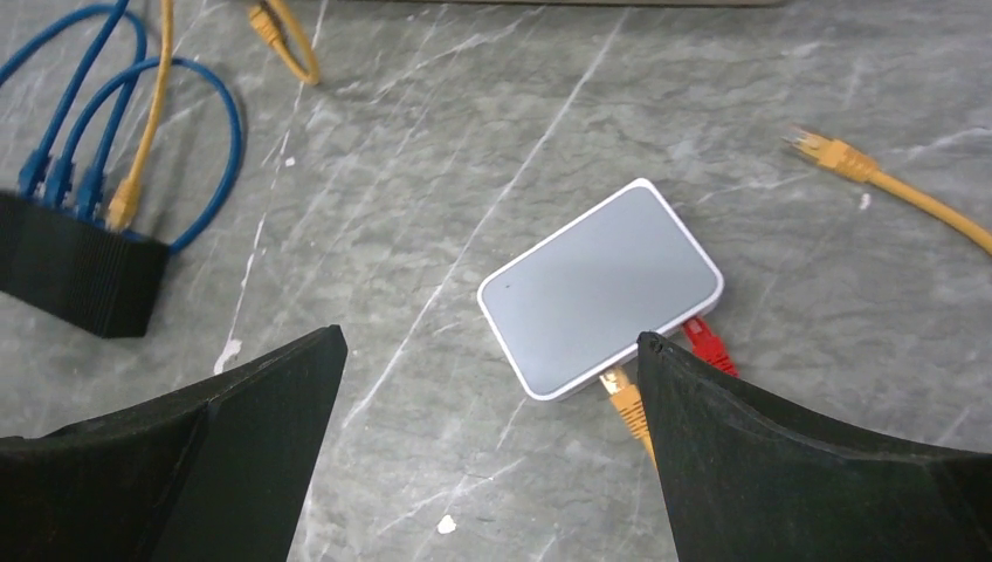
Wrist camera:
How far are you from the yellow plug at 625,395? Measure from the fingertips.
(A) 6.4 cm
(B) 29.4 cm
(C) 10.7 cm
(D) 17.7 cm
(C) 10.7 cm
